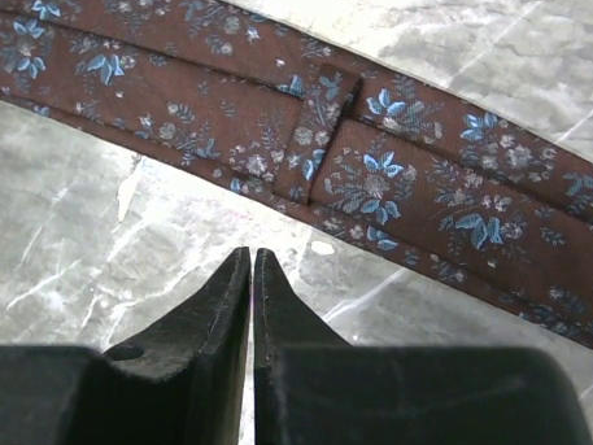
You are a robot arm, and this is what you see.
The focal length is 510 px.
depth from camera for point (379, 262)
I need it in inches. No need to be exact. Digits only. 8
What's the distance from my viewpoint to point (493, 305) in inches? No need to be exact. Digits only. 8
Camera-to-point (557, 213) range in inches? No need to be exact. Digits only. 7
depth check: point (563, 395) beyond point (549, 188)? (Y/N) N
